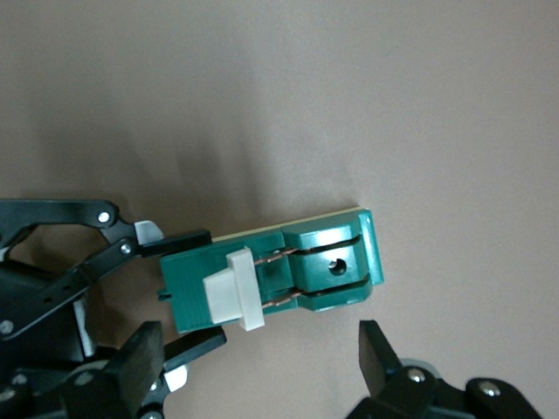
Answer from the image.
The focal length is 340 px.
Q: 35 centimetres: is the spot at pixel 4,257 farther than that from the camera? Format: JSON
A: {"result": false}
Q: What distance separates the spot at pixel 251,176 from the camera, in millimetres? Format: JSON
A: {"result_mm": 206}
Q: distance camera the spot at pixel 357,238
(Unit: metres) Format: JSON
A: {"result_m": 0.174}
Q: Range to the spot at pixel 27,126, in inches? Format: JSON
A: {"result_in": 7.7}
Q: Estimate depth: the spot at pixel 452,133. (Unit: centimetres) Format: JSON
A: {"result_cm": 21.4}
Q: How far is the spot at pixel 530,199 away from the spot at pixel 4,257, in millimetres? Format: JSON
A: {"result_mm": 302}
